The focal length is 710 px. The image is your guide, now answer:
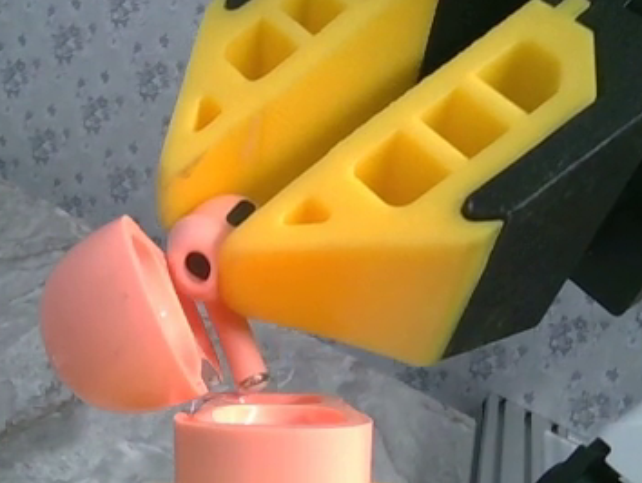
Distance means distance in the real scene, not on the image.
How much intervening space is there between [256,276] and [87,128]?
791 millimetres

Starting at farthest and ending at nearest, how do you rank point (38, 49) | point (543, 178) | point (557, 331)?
point (38, 49) → point (557, 331) → point (543, 178)

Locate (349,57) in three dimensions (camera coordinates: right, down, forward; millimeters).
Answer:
(4, -30, 120)

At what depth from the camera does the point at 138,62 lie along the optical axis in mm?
795

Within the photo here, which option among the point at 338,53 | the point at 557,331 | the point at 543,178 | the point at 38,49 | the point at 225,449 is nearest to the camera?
the point at 225,449

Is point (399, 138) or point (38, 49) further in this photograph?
point (38, 49)

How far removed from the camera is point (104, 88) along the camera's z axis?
81.5 centimetres

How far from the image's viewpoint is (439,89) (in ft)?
0.349

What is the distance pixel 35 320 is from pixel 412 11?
0.545 metres

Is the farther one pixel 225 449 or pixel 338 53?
pixel 338 53

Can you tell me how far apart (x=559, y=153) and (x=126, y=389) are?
6.3 centimetres

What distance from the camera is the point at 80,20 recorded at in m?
0.799

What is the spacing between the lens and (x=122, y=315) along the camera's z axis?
6.8cm

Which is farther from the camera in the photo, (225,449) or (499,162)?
(499,162)

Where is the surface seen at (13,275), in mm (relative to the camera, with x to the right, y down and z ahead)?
(-286, 31, 639)

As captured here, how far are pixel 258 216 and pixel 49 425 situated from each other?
0.450 m

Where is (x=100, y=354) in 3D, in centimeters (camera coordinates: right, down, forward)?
(-2.2, 1.1, 7.0)

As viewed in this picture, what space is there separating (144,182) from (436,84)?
764 mm

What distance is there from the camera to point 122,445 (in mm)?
502

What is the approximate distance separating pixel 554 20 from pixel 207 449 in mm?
80

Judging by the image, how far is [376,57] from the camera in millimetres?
125

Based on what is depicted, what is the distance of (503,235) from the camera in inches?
3.78

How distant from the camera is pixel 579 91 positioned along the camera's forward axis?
0.102 m
